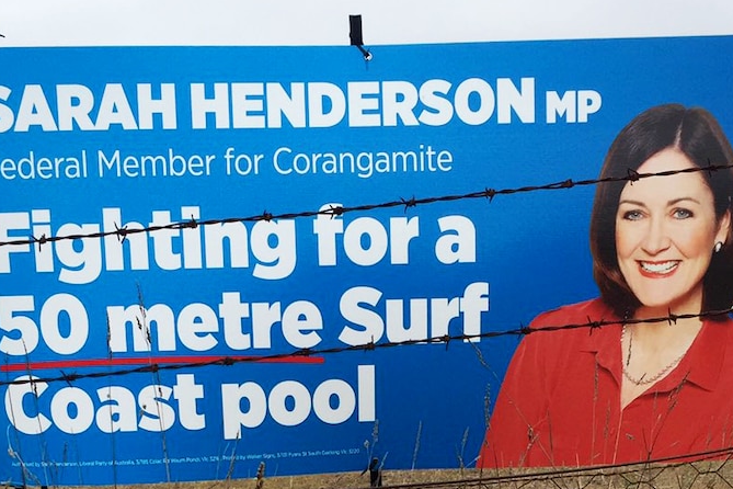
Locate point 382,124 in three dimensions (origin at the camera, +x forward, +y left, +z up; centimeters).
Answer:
(357, -7, 54)

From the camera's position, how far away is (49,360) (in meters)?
3.54

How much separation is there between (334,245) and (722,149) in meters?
1.83

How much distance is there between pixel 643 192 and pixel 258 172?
178cm

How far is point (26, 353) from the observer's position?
3442 millimetres

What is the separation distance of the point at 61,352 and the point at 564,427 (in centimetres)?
238

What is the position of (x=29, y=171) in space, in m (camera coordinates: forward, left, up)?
(3.47, 1.47, 0.32)

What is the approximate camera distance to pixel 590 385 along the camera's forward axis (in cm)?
382

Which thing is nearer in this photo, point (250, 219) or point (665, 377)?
point (250, 219)

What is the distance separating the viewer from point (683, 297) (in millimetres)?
3735

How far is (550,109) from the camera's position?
362 centimetres

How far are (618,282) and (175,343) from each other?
6.74ft

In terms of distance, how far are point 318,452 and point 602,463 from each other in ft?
4.51

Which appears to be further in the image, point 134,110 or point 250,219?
point 134,110

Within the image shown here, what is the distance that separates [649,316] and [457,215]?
3.41ft

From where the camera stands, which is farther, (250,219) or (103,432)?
(103,432)

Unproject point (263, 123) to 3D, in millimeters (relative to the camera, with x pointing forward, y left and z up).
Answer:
(3526, 456, 535)

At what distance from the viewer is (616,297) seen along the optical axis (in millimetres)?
3710

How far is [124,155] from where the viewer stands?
349 cm

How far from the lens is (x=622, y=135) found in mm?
3654

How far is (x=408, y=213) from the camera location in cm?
361
